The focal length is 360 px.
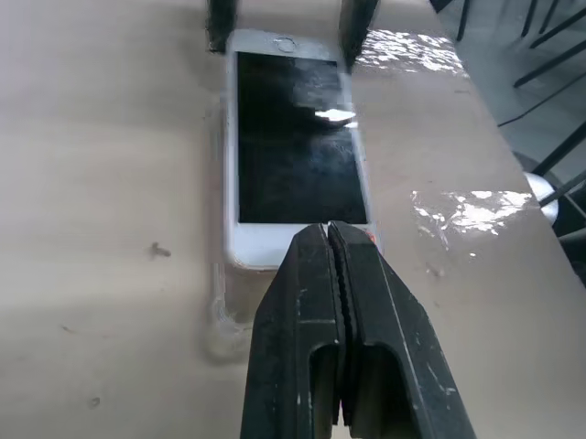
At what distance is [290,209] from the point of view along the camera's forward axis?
0.14 m

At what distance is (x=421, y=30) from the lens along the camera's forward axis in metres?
0.25

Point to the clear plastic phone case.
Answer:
(219, 315)

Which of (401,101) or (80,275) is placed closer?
(80,275)

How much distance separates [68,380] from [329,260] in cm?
8.7

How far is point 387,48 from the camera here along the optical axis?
0.749 ft

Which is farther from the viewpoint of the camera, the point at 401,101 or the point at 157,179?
the point at 401,101

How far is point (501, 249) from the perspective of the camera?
152 millimetres

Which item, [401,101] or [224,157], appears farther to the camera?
[401,101]

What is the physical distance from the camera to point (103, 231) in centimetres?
13.2

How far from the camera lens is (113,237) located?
0.431ft

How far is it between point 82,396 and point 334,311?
8.5 cm

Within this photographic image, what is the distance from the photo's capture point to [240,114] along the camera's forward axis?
5.90 inches

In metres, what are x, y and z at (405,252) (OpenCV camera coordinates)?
(0.045, 0.013, 0.144)

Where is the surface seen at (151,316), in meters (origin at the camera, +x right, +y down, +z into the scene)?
(-0.047, 0.032, 0.118)

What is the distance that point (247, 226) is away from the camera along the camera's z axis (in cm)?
13.2
